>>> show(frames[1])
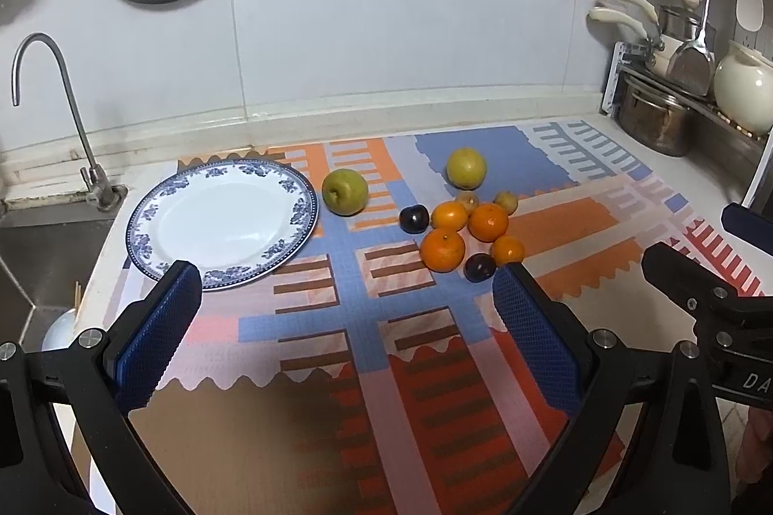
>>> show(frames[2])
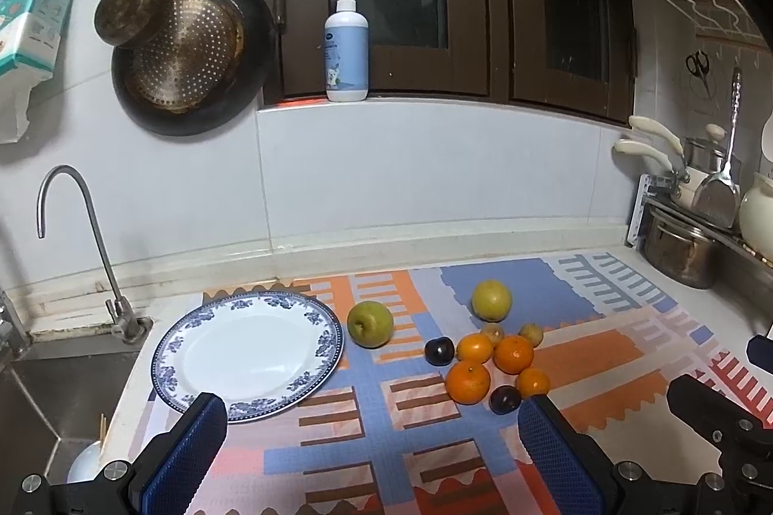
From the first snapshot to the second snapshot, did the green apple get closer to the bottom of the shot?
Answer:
yes
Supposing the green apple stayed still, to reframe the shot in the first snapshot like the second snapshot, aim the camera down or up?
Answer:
up
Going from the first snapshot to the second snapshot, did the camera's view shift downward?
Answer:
no
